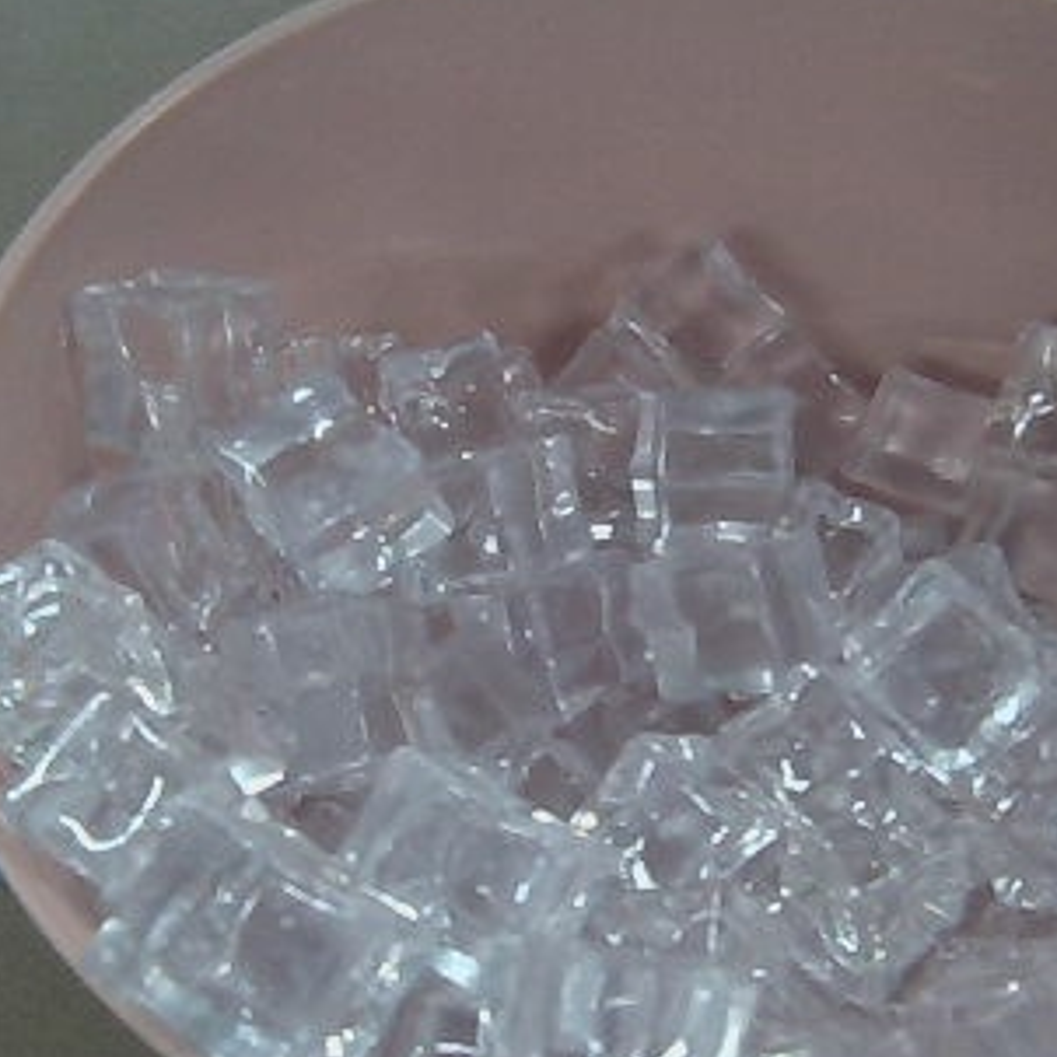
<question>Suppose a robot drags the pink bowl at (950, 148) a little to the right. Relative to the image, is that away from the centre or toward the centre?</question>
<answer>away from the centre</answer>
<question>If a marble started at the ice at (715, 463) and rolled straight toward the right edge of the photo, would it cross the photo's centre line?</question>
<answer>no</answer>
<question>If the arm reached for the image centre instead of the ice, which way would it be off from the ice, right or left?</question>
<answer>left</answer>
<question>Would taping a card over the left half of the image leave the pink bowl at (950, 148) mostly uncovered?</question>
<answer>yes</answer>
